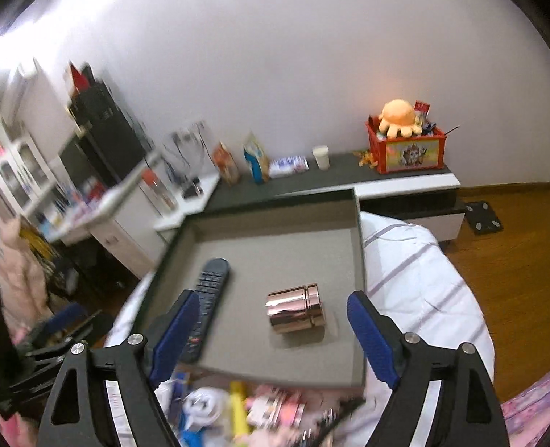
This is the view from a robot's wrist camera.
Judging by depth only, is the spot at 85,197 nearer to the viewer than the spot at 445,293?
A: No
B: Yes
A
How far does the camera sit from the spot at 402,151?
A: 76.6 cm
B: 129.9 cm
A
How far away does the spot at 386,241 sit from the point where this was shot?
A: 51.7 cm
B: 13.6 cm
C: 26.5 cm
C
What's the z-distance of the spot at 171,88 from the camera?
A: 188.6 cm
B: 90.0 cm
B
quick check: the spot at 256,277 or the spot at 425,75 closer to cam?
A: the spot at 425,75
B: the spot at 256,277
B
